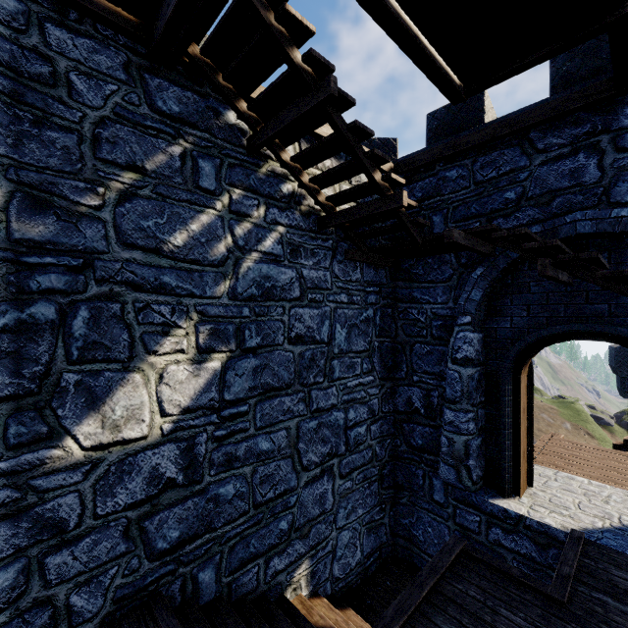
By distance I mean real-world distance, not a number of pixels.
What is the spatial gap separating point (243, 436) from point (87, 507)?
1.68 m

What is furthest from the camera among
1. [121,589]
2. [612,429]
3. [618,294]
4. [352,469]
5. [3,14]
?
[612,429]

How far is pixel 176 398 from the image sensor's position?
3496 millimetres

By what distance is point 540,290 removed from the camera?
196 inches

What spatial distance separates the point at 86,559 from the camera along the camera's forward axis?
2938 millimetres

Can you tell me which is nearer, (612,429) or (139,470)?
(139,470)

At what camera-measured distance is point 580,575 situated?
12.0 feet

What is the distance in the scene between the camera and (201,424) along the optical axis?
3.70 meters

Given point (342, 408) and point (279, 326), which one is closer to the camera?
point (279, 326)

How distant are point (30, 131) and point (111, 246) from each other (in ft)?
3.50

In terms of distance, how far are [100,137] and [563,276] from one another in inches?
220

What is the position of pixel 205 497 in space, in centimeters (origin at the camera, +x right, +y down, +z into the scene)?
(-129, 217, 373)

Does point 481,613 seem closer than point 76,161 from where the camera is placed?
No

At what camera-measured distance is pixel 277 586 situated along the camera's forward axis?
445 centimetres

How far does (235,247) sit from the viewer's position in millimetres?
3996

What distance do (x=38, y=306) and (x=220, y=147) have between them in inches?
102

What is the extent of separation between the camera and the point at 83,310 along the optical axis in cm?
292

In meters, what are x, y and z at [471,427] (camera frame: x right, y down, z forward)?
(2.61, 1.88, 5.20)

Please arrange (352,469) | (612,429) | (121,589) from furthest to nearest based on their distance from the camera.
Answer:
1. (612,429)
2. (352,469)
3. (121,589)

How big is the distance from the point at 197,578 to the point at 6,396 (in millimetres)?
2892

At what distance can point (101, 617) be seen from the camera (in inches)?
119

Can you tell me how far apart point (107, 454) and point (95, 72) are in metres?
3.67

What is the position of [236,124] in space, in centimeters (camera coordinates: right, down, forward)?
(-98, -243, 401)
